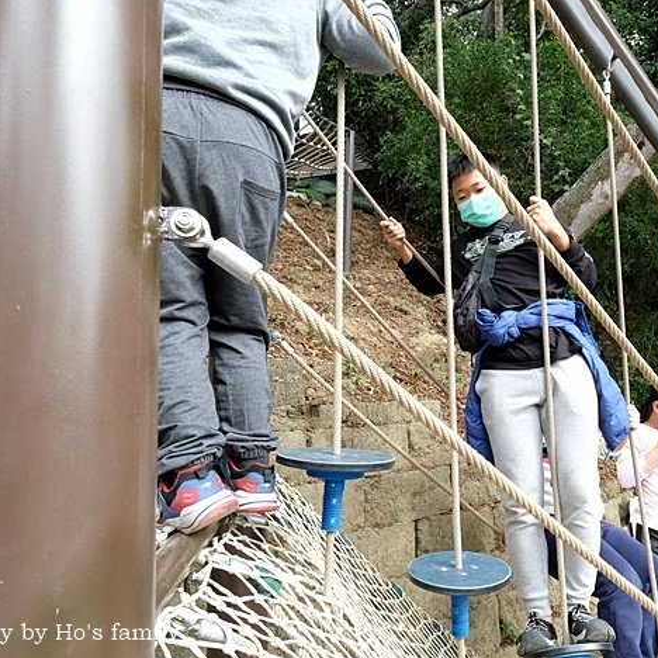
how wide would u say the boy with blue face mask is
[feet] Reply in plain English.
Probably around 1.3 ft.
Now determine: the blue stepping disc at pixel 335,460 or the boy with blue face mask, which is farther from the camera? Reply in plain English.
The boy with blue face mask is more distant.
Need to know how long the gray sweatpants at pixel 208,294 is before moving on. [feet] Reply in plain English.
Best guess, 2.4 ft.
